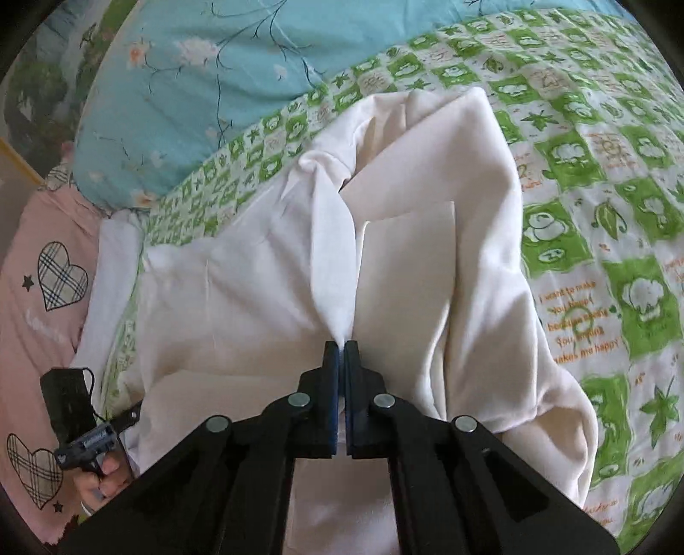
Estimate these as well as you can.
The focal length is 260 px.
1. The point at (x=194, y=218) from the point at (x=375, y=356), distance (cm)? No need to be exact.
About 40 centimeters.
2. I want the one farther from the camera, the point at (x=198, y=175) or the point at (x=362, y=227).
The point at (x=198, y=175).
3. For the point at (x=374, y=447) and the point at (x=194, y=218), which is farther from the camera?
The point at (x=194, y=218).
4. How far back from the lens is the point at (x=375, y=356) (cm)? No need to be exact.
About 11 centimeters.
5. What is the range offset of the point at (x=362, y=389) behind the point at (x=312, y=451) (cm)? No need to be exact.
About 2 centimeters.
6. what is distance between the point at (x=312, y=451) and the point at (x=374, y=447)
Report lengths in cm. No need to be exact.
About 2 centimeters.
